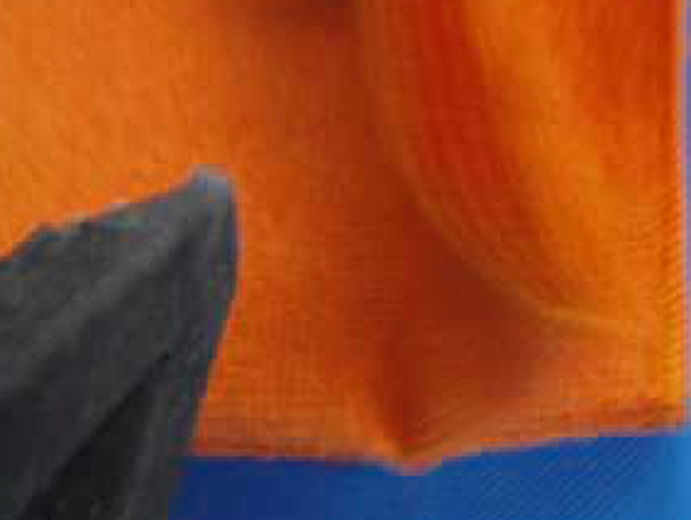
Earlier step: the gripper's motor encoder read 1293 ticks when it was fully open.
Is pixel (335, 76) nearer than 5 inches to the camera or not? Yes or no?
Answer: No.
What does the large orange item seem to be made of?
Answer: Woven fabric
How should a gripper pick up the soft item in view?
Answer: Pinch a raised fold or an edge gently and lift slowly so it doesn't snag or slip.
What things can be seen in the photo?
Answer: An orange cloth, a blue surface beneath it, and a dark grey gripper finger.
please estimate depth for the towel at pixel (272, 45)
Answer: 10.4 inches.
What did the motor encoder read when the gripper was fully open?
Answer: It read 1293 ticks.
